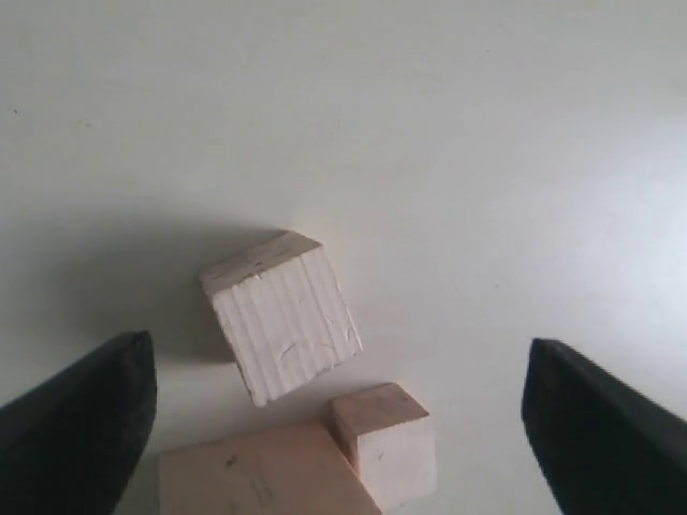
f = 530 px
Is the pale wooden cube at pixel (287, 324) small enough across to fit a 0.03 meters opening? no
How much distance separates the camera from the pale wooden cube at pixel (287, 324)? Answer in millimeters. 211
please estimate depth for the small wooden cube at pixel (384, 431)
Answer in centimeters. 24.5
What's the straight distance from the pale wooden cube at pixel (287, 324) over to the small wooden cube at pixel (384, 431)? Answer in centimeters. 7.7
